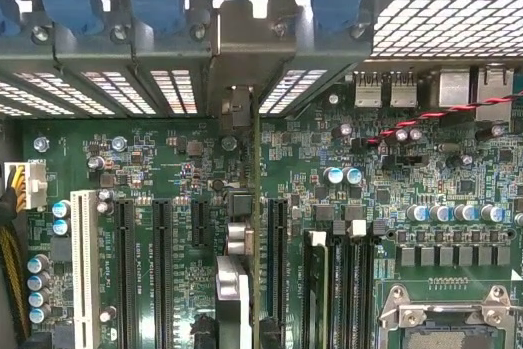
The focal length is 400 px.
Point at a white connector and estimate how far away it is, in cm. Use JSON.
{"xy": [35, 171], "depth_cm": 19.9}
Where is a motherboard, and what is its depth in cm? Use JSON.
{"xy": [395, 243], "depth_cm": 21.5}
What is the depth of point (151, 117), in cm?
21.0
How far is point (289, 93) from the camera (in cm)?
15.3
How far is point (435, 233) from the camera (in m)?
0.215
